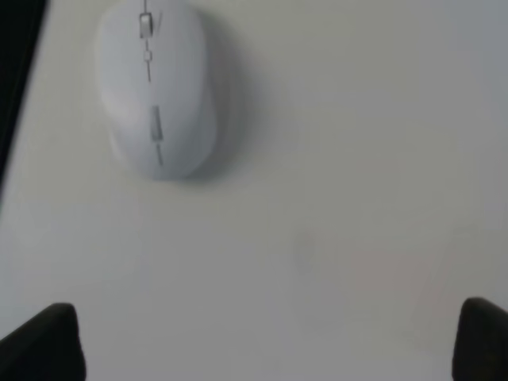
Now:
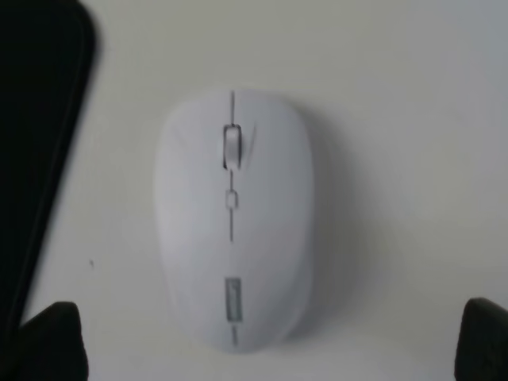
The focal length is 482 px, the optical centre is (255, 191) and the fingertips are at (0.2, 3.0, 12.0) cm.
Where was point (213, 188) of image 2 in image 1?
[133, 51]
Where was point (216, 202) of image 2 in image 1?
[136, 58]
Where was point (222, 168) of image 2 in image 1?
[139, 38]
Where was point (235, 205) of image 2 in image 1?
[150, 58]
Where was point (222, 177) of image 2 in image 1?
[140, 43]
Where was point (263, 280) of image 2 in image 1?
[177, 109]
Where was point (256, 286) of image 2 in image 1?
[171, 111]
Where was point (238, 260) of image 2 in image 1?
[155, 93]
